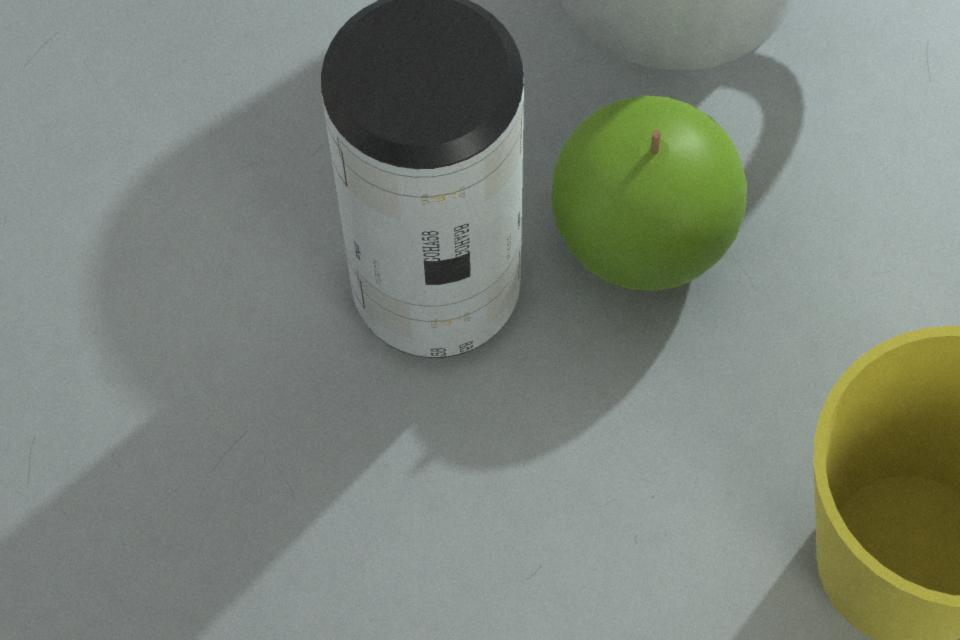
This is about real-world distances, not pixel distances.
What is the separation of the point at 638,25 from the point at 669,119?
0.060 metres

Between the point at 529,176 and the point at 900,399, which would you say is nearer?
the point at 900,399

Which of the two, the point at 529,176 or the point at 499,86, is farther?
the point at 529,176

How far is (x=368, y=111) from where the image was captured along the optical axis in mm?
553

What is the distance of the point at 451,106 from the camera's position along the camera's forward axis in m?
0.553

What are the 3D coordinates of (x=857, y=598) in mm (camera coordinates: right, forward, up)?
(105, 598, -77)

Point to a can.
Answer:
(428, 170)

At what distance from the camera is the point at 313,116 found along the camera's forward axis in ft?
2.315

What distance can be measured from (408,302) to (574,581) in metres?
0.097

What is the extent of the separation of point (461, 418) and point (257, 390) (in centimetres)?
6.4

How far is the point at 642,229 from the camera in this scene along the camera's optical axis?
0.635m

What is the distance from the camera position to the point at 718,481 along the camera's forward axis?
653mm

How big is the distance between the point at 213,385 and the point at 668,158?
157mm

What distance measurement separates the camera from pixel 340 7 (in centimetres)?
72.3

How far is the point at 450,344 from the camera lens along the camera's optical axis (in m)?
0.657

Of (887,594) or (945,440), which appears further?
(945,440)

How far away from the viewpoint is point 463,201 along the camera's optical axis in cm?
57.3

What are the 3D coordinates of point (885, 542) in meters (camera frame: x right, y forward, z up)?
(0.121, 0.641, -0.066)
